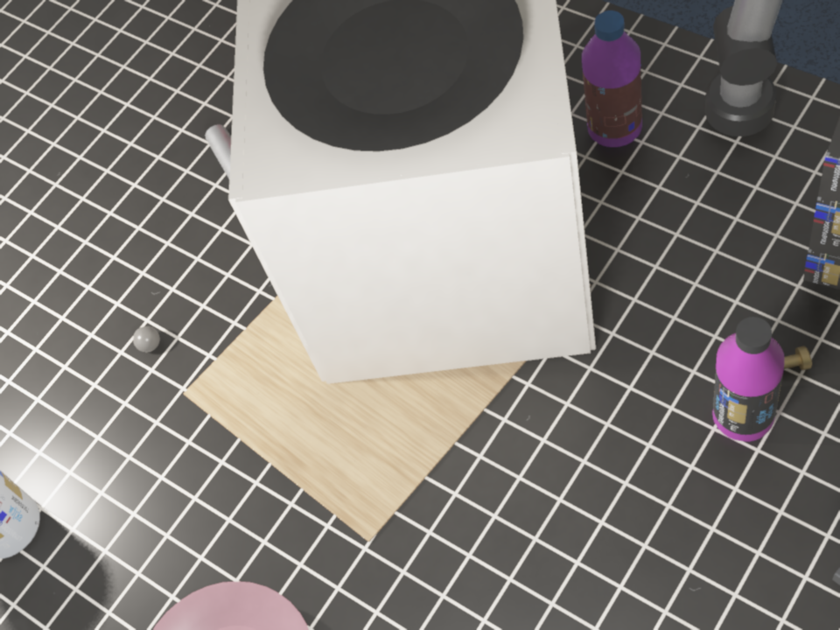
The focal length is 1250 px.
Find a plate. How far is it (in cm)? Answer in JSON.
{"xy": [389, 67], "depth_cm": 107.0}
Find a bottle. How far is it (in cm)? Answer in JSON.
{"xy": [612, 82], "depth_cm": 131.1}
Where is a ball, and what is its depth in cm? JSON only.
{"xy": [146, 339], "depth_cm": 134.9}
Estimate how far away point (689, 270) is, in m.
1.309
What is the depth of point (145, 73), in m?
1.585
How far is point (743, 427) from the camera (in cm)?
117.8
